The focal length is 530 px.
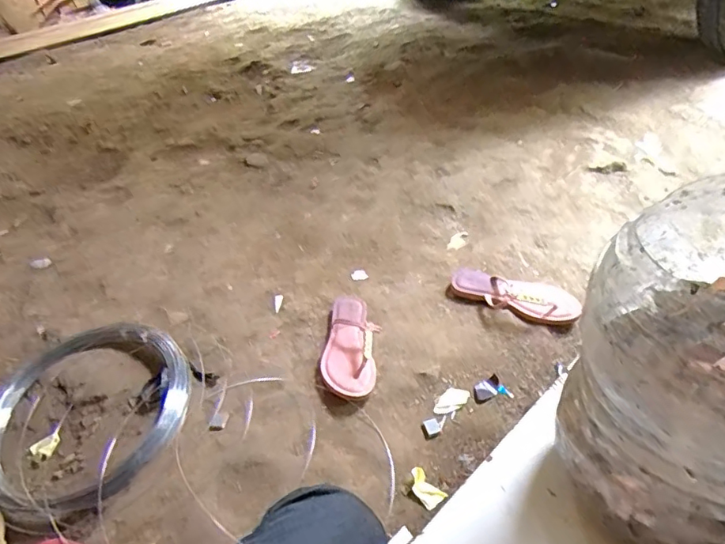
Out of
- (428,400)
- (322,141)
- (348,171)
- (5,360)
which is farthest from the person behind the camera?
(322,141)

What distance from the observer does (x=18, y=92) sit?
1.74 meters

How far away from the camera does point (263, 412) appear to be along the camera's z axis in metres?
0.82

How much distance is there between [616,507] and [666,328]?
8.62 inches

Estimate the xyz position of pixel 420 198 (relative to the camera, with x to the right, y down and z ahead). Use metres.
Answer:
(0.129, -0.164, 1.199)

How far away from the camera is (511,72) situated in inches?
62.40

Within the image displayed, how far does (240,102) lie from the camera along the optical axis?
1.58 m

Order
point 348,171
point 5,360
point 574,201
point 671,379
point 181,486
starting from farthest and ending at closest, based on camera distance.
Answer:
point 348,171 > point 574,201 > point 5,360 > point 181,486 > point 671,379

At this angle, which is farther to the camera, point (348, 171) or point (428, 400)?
point (348, 171)

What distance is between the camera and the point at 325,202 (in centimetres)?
118.7

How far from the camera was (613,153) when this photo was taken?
125.1cm

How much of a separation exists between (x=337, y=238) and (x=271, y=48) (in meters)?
1.17

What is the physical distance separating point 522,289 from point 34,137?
1543 mm

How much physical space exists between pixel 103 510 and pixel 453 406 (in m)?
0.52

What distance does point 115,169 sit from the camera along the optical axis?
1.41m

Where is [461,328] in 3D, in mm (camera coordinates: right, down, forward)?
(171, 98, 926)

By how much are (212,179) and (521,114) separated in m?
0.81

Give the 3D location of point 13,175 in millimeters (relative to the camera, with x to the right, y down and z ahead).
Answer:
(-992, -273, 1515)

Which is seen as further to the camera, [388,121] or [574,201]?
[388,121]

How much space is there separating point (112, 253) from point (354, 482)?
0.72m

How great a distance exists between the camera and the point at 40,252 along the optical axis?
1214 mm

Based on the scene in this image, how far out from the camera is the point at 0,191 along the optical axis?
1.41 m

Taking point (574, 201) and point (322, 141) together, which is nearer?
point (574, 201)
